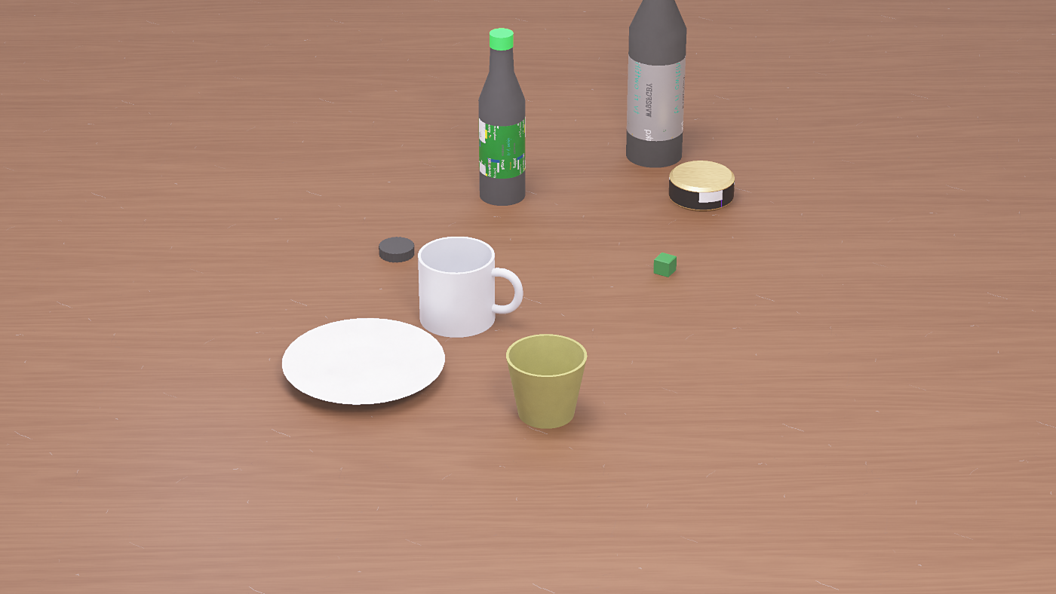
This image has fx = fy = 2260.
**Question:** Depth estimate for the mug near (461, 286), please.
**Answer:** 2.62 m

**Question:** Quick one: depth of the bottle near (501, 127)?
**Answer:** 2.88 m

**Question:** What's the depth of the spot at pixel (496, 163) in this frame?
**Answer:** 2.91 m

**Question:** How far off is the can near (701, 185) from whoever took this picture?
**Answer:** 2.91 m

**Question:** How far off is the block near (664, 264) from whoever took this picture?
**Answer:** 2.77 m

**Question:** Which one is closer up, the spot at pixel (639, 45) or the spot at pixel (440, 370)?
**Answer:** The spot at pixel (440, 370)

